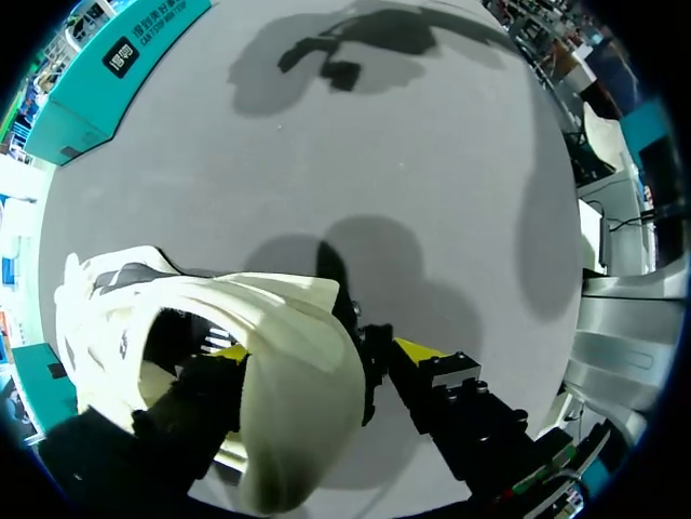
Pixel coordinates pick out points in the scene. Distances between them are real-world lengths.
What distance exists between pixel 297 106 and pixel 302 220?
0.102 meters

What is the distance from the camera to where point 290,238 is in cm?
15.3

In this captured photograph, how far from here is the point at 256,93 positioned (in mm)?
160

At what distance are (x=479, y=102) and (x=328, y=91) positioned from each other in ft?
0.514

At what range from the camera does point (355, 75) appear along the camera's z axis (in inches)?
6.36

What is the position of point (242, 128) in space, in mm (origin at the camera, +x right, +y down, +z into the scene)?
(-80, -110, 158)

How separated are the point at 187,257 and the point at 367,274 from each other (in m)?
0.138

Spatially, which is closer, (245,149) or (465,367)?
(465,367)

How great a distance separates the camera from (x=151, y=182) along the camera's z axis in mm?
155

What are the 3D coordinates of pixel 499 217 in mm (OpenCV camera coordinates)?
(135, -34, 154)

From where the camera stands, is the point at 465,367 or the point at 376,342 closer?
the point at 465,367

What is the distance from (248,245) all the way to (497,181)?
0.688 ft

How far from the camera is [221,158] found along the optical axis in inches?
6.15

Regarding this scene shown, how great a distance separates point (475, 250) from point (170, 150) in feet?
0.928

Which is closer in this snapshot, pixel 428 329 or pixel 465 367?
pixel 465 367

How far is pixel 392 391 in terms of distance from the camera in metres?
0.146

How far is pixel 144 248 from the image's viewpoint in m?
0.144

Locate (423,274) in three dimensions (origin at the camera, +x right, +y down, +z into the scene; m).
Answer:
(0.060, 0.011, 0.151)

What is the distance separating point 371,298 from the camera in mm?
150

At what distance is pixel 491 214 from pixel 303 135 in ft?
0.534

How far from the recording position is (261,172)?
15.5 cm
